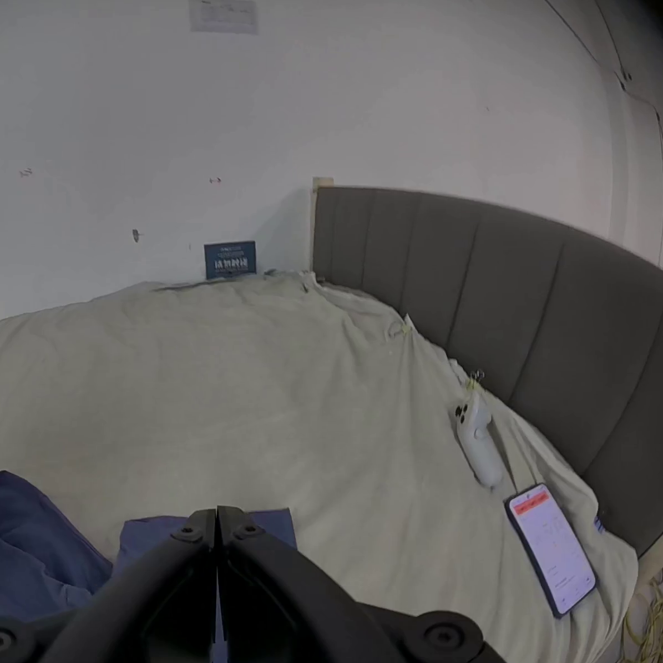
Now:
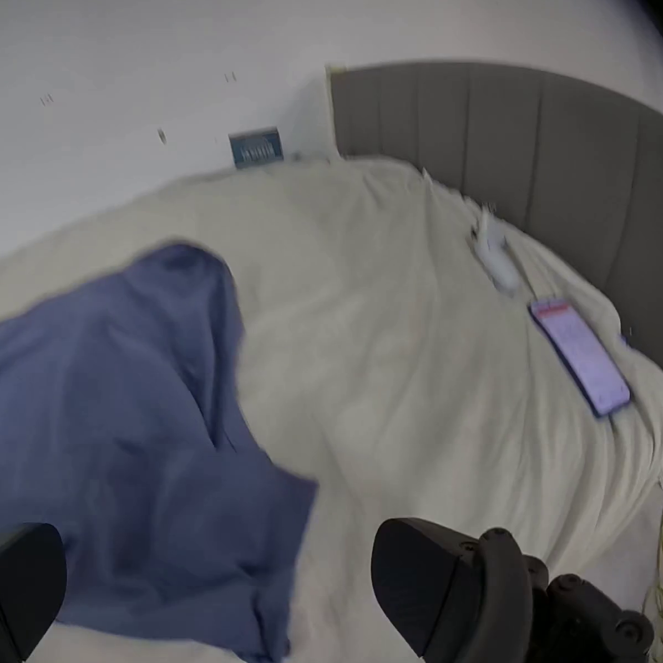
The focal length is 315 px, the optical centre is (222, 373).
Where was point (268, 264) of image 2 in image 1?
[230, 457]
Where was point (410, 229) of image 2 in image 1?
[391, 409]
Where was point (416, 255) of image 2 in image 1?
[397, 450]
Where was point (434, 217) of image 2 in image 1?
[417, 387]
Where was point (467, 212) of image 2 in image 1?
[453, 380]
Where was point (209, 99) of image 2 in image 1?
[190, 201]
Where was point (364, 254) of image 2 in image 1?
[340, 450]
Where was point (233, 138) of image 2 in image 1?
[208, 247]
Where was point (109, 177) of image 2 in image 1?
[76, 270]
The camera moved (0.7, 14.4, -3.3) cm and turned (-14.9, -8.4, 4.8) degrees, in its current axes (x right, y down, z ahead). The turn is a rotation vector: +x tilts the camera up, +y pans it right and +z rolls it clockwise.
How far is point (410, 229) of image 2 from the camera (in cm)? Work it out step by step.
Same point in image 1: (391, 409)
Lens distortion: too large to triangulate
Depth by eye ≈ 38.6 cm
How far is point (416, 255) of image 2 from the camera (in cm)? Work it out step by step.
Same point in image 1: (397, 450)
Lens distortion: too large to triangulate
Depth by eye ≈ 34.7 cm
